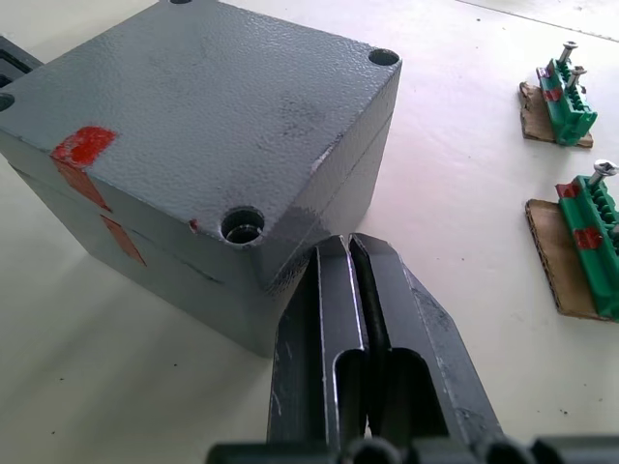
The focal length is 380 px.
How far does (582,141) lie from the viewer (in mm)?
160

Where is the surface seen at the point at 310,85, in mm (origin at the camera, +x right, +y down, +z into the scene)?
(0, -34, 89)

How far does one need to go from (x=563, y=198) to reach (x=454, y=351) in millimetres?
102

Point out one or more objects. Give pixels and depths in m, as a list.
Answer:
- lid [223, 116]: 0.082 m

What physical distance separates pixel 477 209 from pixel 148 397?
0.12m

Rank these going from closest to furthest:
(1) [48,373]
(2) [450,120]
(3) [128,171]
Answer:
(3) [128,171], (1) [48,373], (2) [450,120]

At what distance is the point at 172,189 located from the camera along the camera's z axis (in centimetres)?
6.9

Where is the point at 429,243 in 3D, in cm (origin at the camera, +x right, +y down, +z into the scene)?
(4.1, 0.5, 12.9)

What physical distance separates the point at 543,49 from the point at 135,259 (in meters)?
0.23

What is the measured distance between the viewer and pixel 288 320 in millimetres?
74

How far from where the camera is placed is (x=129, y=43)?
101mm

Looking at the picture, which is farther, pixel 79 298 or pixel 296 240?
pixel 79 298

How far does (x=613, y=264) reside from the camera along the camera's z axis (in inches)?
4.25

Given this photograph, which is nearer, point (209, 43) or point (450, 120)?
point (209, 43)

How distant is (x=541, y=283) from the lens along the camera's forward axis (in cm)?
12.2

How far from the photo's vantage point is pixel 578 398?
10.2 cm

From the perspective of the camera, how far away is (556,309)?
117 millimetres

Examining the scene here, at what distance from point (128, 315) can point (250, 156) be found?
2.70 inches
